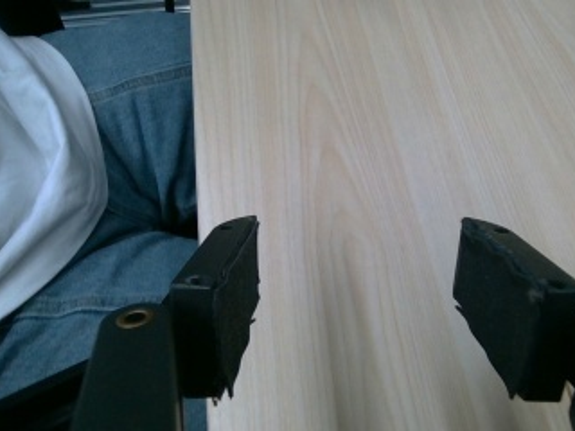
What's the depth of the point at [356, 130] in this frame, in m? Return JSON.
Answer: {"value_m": 0.211}
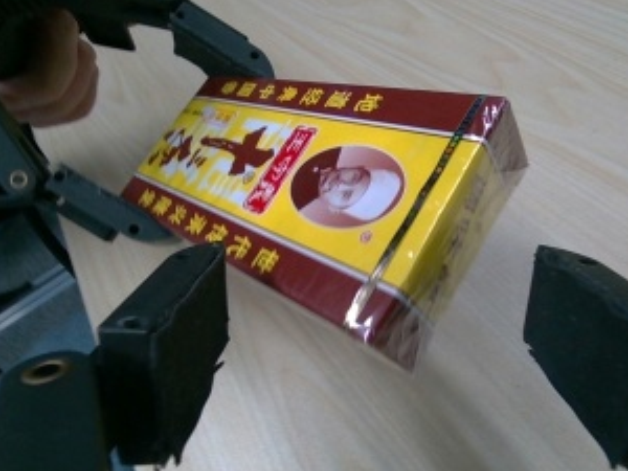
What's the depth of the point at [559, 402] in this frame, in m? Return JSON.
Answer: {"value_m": 0.145}
